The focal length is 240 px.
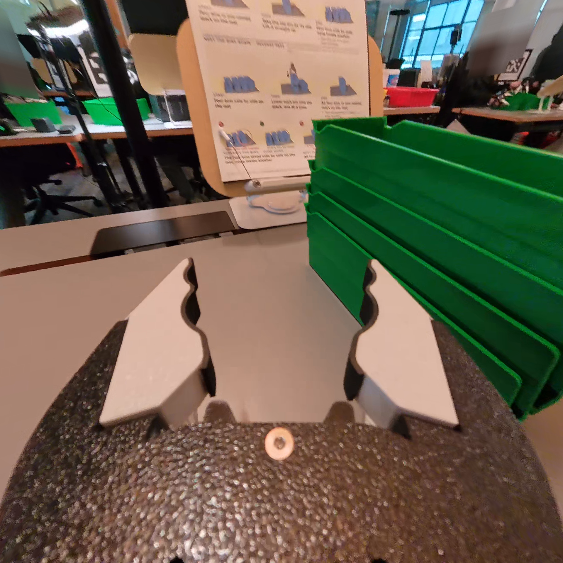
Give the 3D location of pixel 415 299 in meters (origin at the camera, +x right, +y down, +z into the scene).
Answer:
(0.111, 0.015, 0.196)

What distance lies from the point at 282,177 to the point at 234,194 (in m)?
0.084

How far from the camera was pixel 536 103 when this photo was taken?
255.5 cm

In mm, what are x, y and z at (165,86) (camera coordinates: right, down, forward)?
(-623, -1050, 1269)

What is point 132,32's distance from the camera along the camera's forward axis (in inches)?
43.02

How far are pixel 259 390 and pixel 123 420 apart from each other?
19.2 centimetres

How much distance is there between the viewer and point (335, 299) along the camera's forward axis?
0.331 metres

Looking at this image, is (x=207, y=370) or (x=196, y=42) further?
(x=196, y=42)

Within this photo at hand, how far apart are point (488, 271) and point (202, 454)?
17.3cm

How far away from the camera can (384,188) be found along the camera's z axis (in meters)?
0.201

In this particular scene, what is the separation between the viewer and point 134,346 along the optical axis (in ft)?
0.251

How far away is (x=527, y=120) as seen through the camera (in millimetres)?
2217

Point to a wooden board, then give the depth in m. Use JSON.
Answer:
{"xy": [191, 94], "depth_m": 0.337}

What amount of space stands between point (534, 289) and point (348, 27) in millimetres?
495

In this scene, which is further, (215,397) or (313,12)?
(313,12)

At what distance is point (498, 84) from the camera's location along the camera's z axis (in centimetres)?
278.8

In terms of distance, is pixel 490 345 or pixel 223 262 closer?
pixel 490 345

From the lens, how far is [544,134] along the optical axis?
113.72 inches
